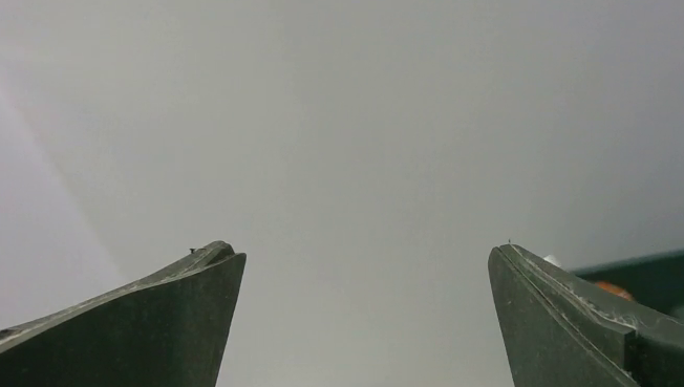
- closer to camera (the spot at pixel (264, 177) vs the spot at pixel (583, 293)): the spot at pixel (583, 293)
- depth at the spot at pixel (363, 199): 65.6 cm
- farther from viewpoint the spot at pixel (258, 216) vs the spot at pixel (537, 286): the spot at pixel (258, 216)
- distance from camera to the spot at pixel (237, 184): 71.8 cm
